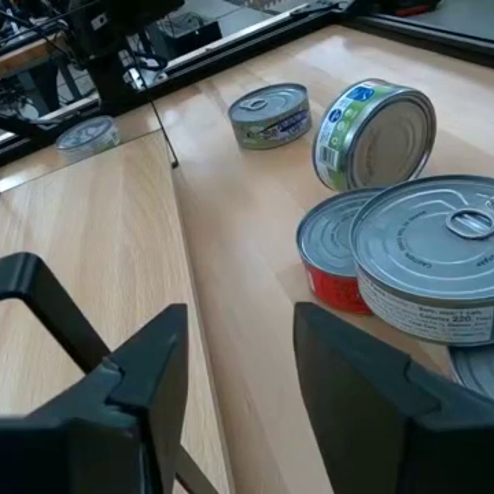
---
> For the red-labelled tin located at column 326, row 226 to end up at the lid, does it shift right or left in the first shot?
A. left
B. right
B. right
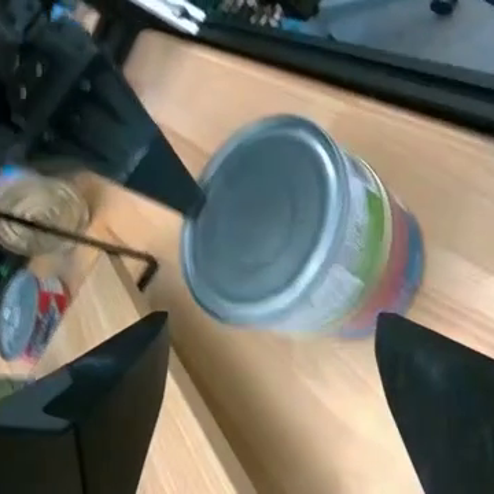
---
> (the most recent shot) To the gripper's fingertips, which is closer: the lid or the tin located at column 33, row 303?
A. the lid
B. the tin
A. the lid
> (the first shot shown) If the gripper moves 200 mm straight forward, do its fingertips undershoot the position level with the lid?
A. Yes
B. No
B. No
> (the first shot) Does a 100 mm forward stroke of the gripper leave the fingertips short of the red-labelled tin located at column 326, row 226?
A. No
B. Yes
B. Yes
